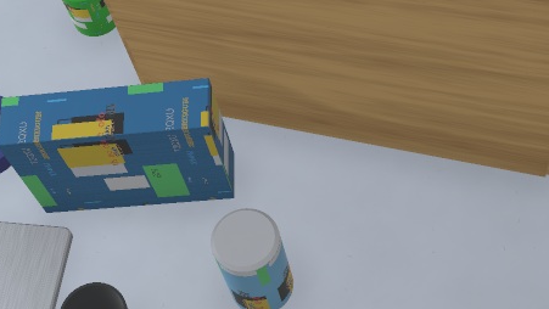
How far is the can at <252, 260> from where the picture was taken? Answer in a sentence. Answer: From the viewpoint of this photo, the can at <252, 260> is 97.4 centimeters away.
Estimate the distance from the camera to pixel <59, 174>. Answer in a sentence. Answer: From the lens, pixel <59, 174> is about 108.9 centimeters away.
How far back from the lens is pixel <493, 152>? Answer in a sentence. Answer: From where the picture was taken, pixel <493, 152> is about 109.7 centimeters away.
Which is nearer to us in this shot, pixel <286, 107> or pixel <274, 236>? Answer in a sentence. Answer: Of pixel <274, 236> and pixel <286, 107>, the one nearer the lens is pixel <274, 236>.
I'm wondering how far pixel <206, 37> is from the can at <252, 260>. Answer in a sentence. Answer: The distance from the can at <252, 260> to pixel <206, 37> is 23.7 centimeters.
Let me know the depth of pixel <100, 140>. Answer in a sentence. Answer: Pixel <100, 140> has a depth from the camera of 103.0 centimeters.
How far do you reckon pixel <274, 236> is from pixel <100, 140>? Answer in a sentence. Answer: The actual distance between pixel <274, 236> and pixel <100, 140> is close to 19.9 centimeters.
